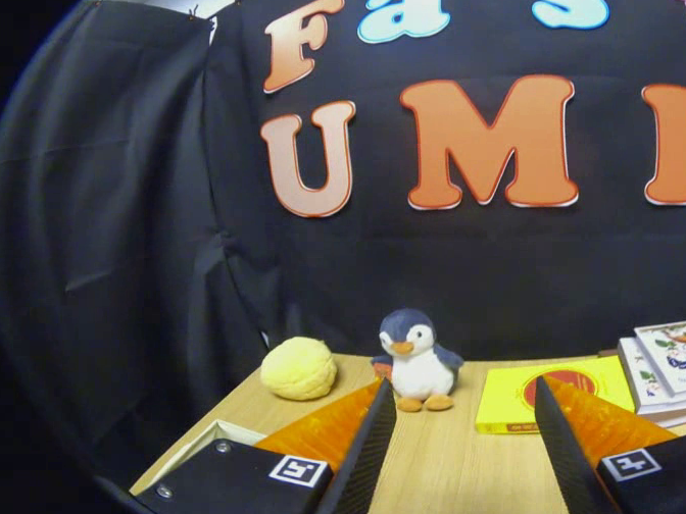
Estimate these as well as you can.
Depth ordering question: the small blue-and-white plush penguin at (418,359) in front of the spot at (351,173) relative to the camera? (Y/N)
Y
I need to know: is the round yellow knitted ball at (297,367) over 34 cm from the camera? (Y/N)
Y
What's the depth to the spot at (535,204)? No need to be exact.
approx. 60 cm
